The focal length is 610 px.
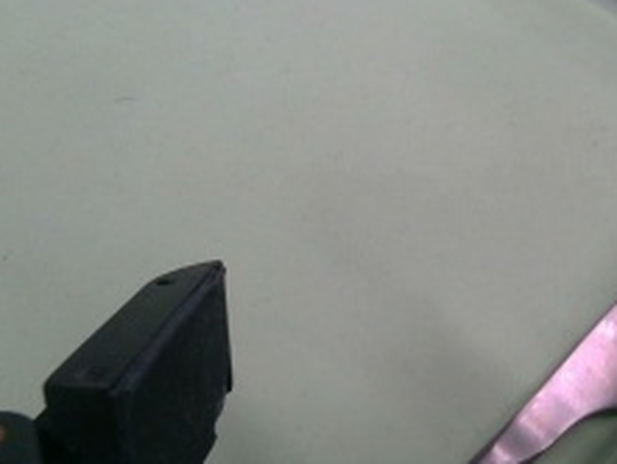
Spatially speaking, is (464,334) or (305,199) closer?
(464,334)

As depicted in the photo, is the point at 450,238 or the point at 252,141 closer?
the point at 450,238

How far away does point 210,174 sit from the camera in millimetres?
206

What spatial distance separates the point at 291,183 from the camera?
0.647 ft

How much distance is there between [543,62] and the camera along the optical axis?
0.19 m

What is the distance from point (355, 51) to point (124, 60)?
85 millimetres

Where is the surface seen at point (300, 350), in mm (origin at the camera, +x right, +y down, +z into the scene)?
(-2, 34, 176)

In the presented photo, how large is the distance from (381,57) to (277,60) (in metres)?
0.04

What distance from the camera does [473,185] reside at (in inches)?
7.14

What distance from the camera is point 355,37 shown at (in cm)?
21.2

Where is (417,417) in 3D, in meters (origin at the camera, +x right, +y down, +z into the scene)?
(0.030, 0.051, 0.161)

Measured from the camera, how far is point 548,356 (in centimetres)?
15.8

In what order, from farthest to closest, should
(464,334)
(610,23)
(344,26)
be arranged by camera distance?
(344,26)
(610,23)
(464,334)

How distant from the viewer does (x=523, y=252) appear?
17.0 centimetres

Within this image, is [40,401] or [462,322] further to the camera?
[40,401]

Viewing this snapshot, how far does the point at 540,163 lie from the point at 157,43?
0.468 ft

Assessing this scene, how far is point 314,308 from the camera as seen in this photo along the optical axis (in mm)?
180

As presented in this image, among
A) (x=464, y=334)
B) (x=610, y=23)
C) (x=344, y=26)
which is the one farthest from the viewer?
(x=344, y=26)

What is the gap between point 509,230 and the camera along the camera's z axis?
0.17 metres

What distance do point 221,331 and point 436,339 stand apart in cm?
8.9

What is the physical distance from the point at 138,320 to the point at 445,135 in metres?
0.13

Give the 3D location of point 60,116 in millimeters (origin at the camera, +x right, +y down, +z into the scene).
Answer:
(-86, -41, 230)

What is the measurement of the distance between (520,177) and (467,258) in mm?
30
